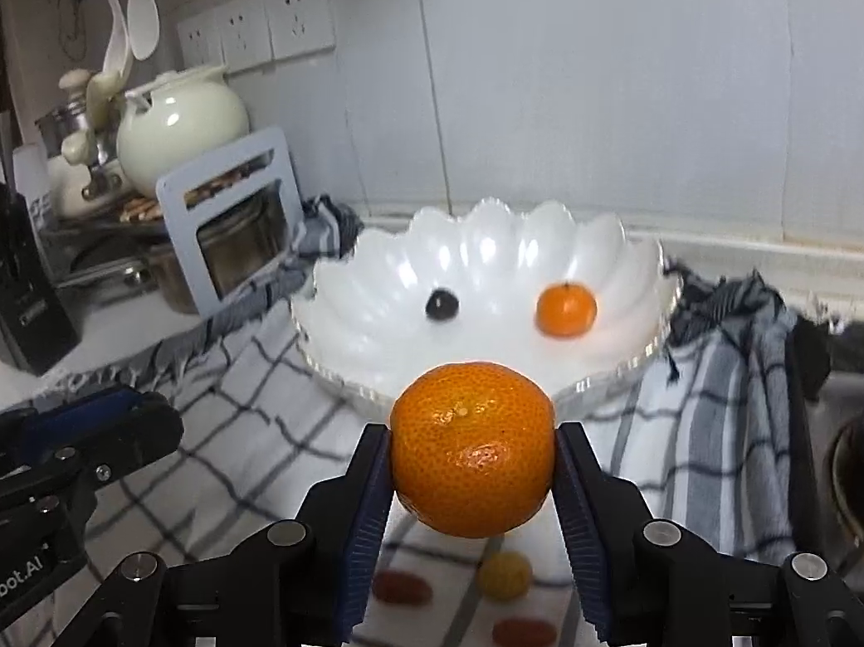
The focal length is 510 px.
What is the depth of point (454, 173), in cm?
51.5
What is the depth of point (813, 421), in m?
0.274
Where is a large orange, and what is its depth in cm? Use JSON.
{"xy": [473, 457], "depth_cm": 10.3}
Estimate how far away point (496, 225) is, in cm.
48.4
